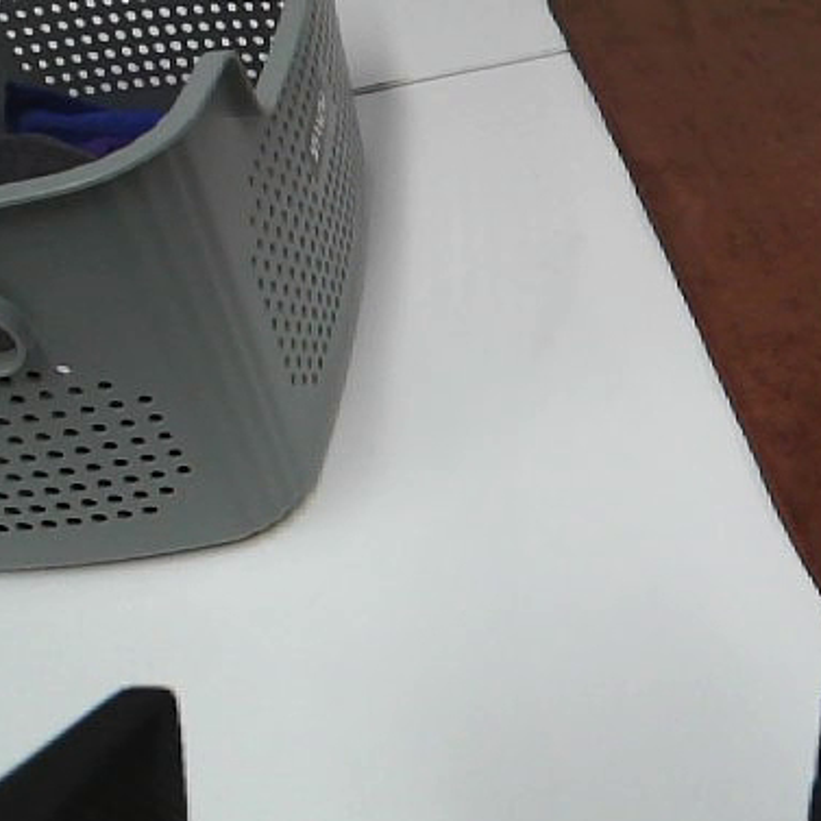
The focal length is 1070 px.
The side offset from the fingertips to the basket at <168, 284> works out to 104 millimeters left.
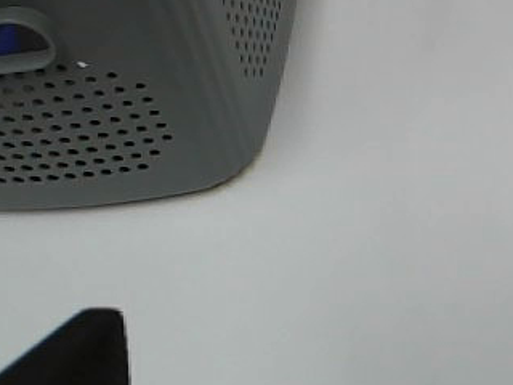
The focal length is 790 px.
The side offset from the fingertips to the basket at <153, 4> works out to 86 millimeters left.
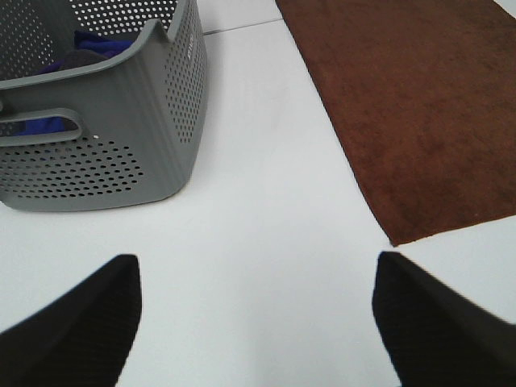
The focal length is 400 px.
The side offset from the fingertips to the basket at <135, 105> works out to 104 millimeters left.
